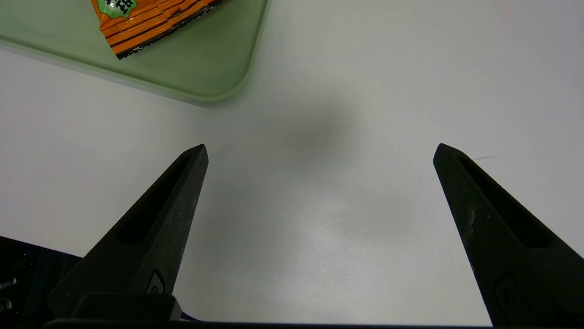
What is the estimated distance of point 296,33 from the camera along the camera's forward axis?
234 millimetres

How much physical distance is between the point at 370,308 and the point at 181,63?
0.813ft

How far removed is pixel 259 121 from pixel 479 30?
0.194 meters

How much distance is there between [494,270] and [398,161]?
167 millimetres

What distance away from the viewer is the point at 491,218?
0.263ft

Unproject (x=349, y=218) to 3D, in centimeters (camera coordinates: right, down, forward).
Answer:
(4.5, 4.2, 24.0)

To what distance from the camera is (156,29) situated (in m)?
0.200

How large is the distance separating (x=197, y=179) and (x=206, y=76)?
0.481ft

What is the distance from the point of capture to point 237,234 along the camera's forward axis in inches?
9.31

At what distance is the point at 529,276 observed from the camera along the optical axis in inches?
2.59

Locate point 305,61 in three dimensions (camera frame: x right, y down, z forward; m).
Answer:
(0.009, -0.083, 0.235)

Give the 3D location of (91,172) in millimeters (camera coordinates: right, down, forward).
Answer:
(-159, 5, 231)

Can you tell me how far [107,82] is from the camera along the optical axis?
229 millimetres

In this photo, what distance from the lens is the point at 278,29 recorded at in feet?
0.766

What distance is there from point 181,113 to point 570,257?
0.763ft

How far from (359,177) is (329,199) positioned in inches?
1.16

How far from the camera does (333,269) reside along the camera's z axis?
0.789 ft

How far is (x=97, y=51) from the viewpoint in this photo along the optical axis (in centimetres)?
22.6
